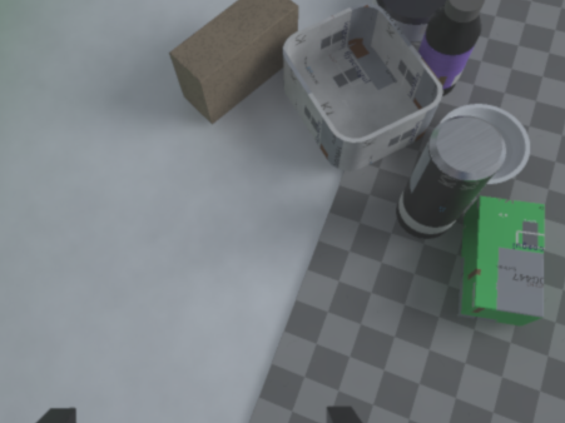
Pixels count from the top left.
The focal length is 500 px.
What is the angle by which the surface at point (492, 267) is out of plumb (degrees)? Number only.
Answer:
90
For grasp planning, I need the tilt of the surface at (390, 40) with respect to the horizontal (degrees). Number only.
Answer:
90
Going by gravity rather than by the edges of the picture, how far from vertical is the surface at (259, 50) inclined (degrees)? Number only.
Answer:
0
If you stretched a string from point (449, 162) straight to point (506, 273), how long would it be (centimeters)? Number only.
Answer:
13
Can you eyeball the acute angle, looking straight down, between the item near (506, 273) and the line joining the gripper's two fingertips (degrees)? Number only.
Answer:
79
